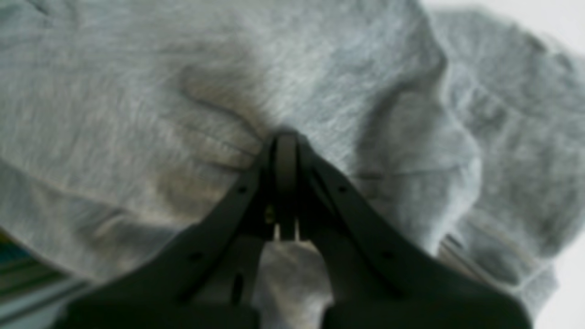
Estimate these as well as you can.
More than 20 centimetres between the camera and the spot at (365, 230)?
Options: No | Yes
No
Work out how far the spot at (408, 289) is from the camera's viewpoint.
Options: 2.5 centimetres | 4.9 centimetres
4.9 centimetres
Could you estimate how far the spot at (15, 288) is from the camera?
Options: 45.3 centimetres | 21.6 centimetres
21.6 centimetres
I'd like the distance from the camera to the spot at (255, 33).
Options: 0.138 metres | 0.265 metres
0.138 metres
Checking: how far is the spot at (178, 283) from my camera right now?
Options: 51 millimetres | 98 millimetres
51 millimetres
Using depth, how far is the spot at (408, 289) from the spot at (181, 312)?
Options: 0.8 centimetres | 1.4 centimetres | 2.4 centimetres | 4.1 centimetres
4.1 centimetres
